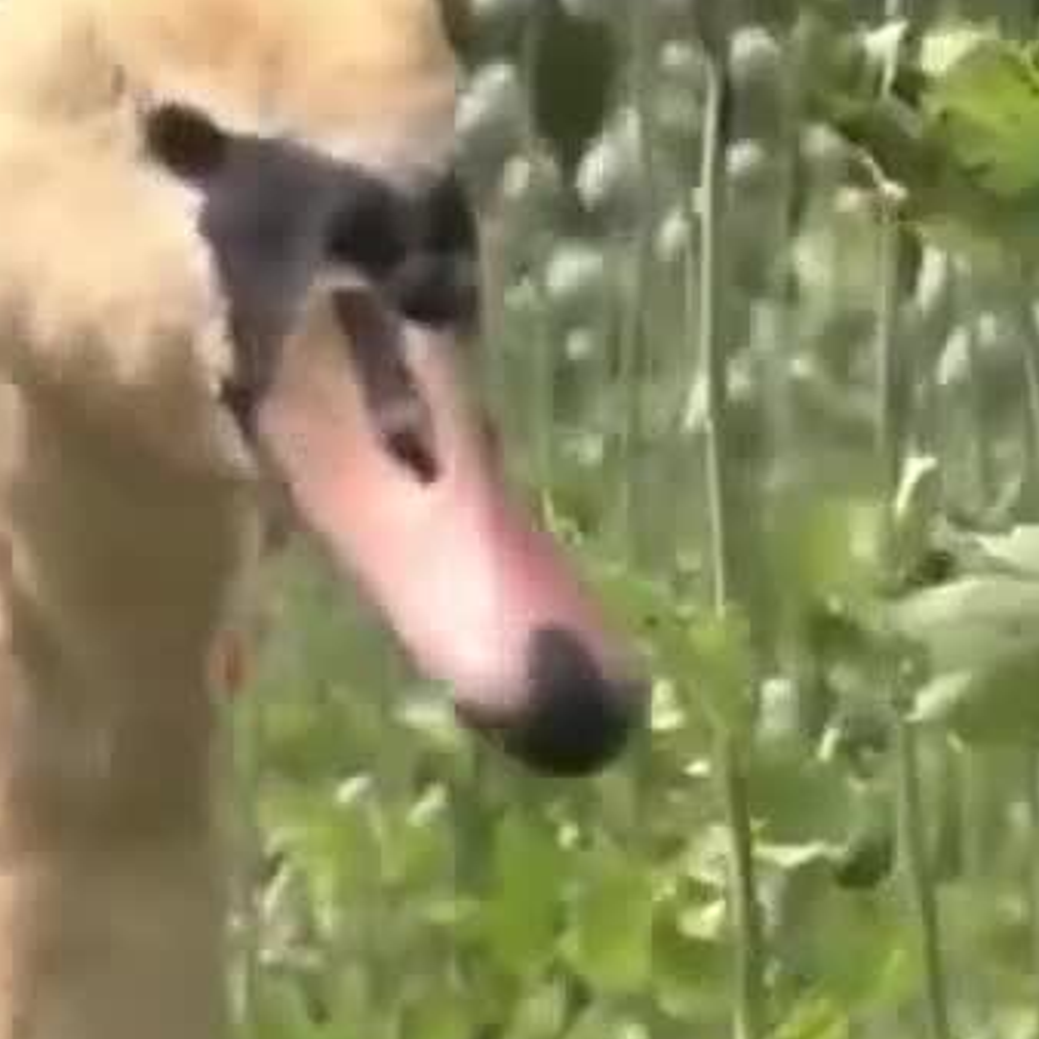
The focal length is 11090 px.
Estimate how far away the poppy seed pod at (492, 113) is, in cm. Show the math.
Edge pixels: (499, 59), (485, 167)
True size ≈ 4.3 cm
Apparent size = √((499 − 485)² + (167 − 59)²) = 109 px
Distance = focal length × true size ÷ apparent size = 11090 × 4.3 ÷ 109 = 437.5 cm
